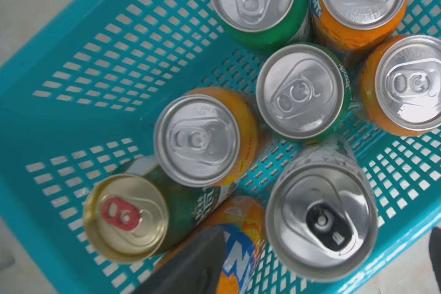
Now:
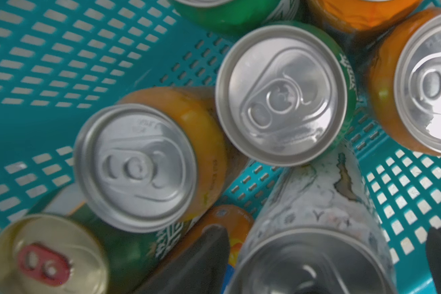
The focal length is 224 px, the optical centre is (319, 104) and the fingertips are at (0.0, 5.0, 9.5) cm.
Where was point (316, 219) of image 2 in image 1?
[324, 160]
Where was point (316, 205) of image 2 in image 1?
[324, 155]
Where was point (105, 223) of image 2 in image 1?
[170, 180]
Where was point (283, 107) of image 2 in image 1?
[301, 97]
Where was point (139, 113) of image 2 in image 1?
[201, 102]
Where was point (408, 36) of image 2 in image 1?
[383, 52]
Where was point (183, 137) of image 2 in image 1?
[232, 118]
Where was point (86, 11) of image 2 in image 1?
[151, 34]
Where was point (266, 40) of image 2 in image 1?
[290, 54]
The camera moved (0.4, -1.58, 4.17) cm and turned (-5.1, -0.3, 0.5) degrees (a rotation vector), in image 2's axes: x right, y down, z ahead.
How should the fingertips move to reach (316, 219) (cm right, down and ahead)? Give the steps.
In image 1: (324, 160)
Lens distortion: small
Without the rotation = (324, 160) rotated by (5.1, 0.3, -0.5) degrees = (325, 139)
Disparity in y = 139 - 219 = -80 px
Pixels from centre = 139 - 104 = 35 px
Depth = (focal length * move down - pixels from centre * move ahead) / disparity = (224 * (-1.58) - 35 * 4.17) / (-80) = (-353.92 - 145.95) / (-80) = -499.87 / (-80) = 6.2 cm
Right of the camera ≈ -0.1 cm
Down from the camera ≈ 3.0 cm
From the fingertips = (right, down, depth) - fingertips = (-0.1, 3.0, 6.2) - (0.0, 5.0, 9.5) = (-0.1, -2.0, -3.3) cm
Would the fingertips close on that exact spot? no
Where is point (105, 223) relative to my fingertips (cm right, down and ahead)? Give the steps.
In image 1: (170, 180)
Lens distortion: small
Without the rotation = (170, 180) rotated by (5.1, 0.3, -0.5) degrees = (176, 159)
Disparity in x = 176 - 105 = 71 px
Pixels from centre = 176 - 319 = -143 px
Depth = (focal length * move right - pixels from centre * move ahead) / disparity = (224 * 0.4 - (-143) * 4.17) / 71 = (89.6 - (-596.31)) / 71 = 685.91 / 71 = 9.7 cm
Right of the camera ≈ -9.3 cm
Down from the camera ≈ 4.8 cm
From the fingertips = (right, down, depth) - fingertips = (-9.3, 4.8, 9.7) - (0.0, 5.0, 9.5) = (-9.3, -0.2, 0.2) cm
Would the fingertips close on that exact spot? no
